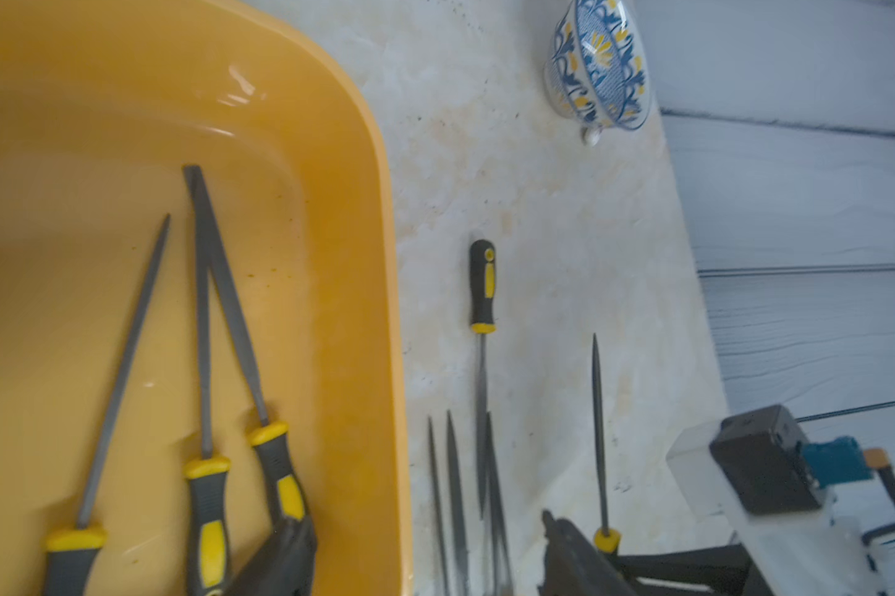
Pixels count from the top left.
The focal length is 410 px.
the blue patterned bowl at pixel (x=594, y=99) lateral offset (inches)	6 to the right
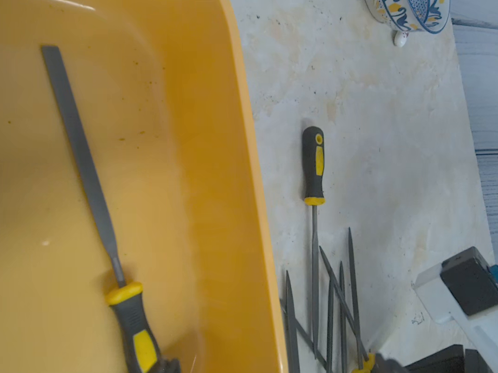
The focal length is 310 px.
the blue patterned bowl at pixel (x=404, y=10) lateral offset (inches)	5 to the right
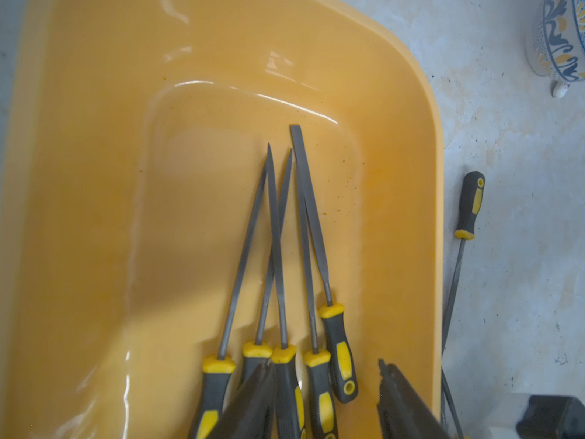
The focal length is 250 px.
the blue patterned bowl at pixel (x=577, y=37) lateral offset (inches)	10 to the right
